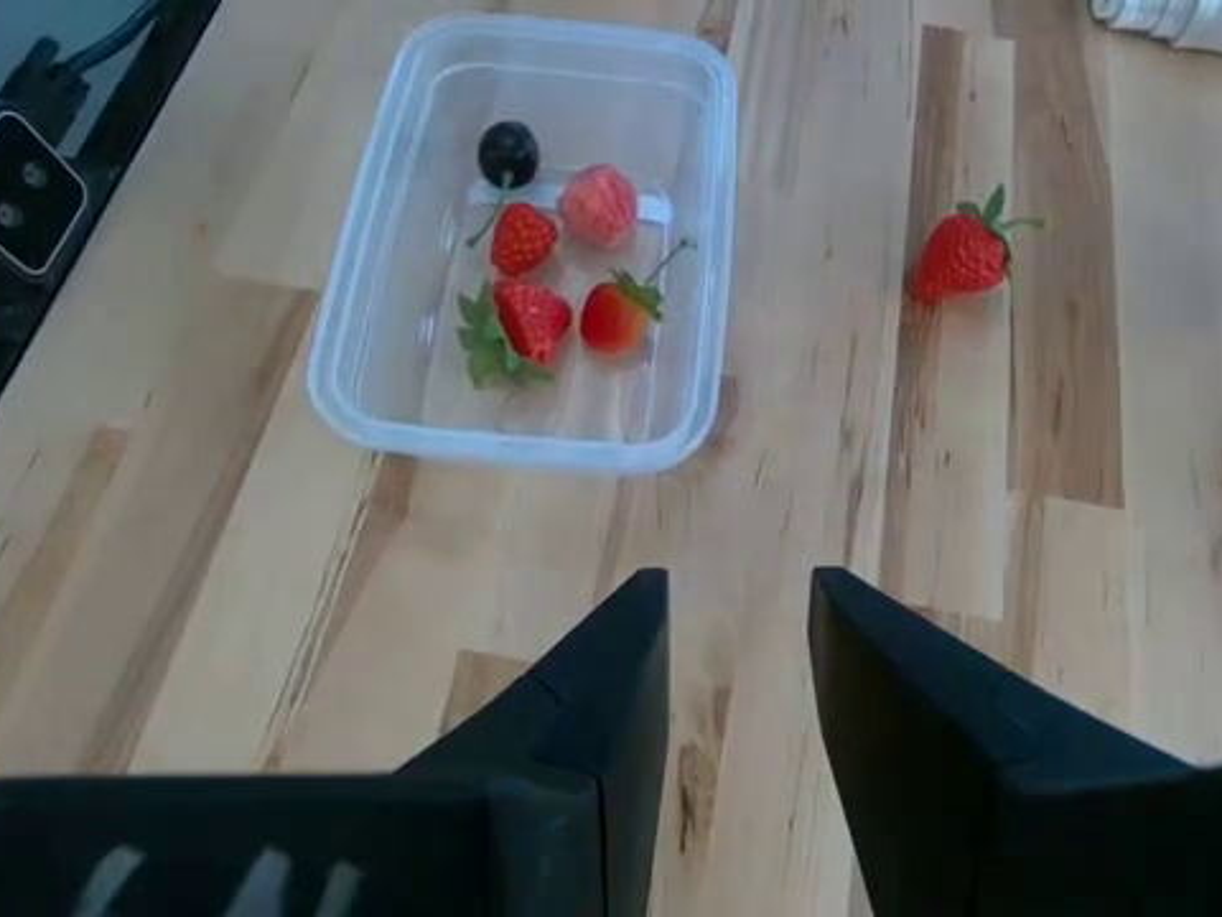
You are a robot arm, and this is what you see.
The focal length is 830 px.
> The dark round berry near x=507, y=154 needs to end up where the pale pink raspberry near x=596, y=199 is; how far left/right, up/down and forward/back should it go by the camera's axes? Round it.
4cm right, 2cm down, 1cm back
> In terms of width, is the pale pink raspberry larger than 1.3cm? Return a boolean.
true
